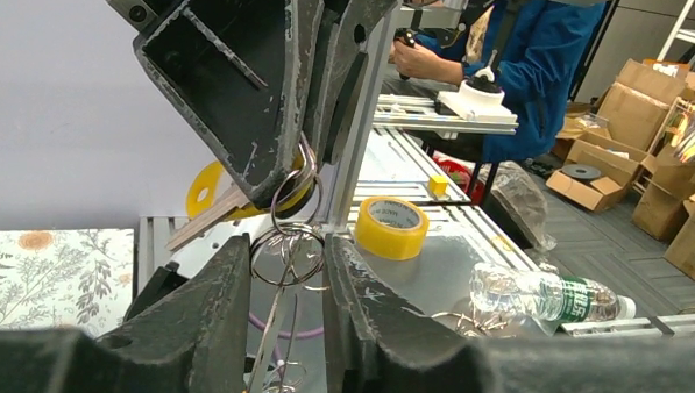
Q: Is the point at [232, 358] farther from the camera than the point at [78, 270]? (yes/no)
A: no
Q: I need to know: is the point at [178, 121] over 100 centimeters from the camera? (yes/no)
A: no
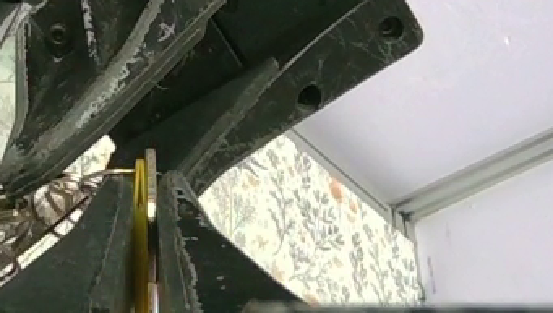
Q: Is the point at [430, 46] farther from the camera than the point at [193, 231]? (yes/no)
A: yes
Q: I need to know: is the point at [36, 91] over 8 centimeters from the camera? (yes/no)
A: yes
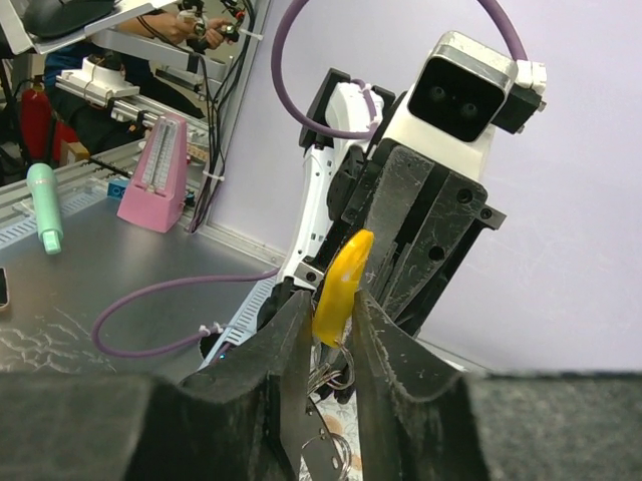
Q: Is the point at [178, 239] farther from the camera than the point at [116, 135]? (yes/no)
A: no
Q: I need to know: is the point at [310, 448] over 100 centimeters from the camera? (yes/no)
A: no
